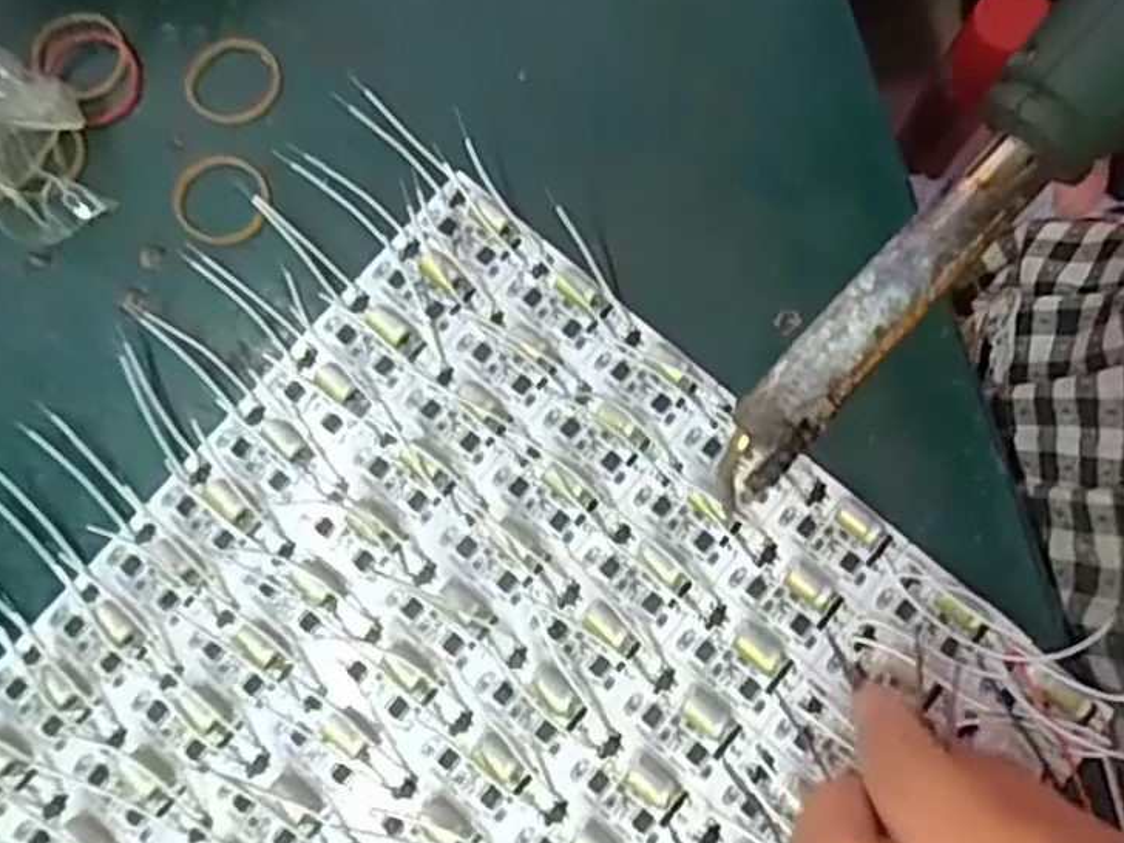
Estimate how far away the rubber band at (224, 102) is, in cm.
29.6
